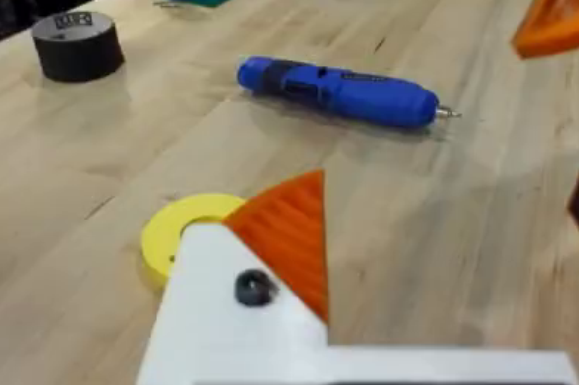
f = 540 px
the blue screwdriver longest visible dimension: 233 millimeters.
the black tape roll width: 82 millimeters.
the black tape roll depth value: 587 millimeters.
object width the blue screwdriver: 42 millimeters.
spatial distance the blue screwdriver at pixel (381, 101) to the black tape roll at pixel (73, 36): 346 millimeters.
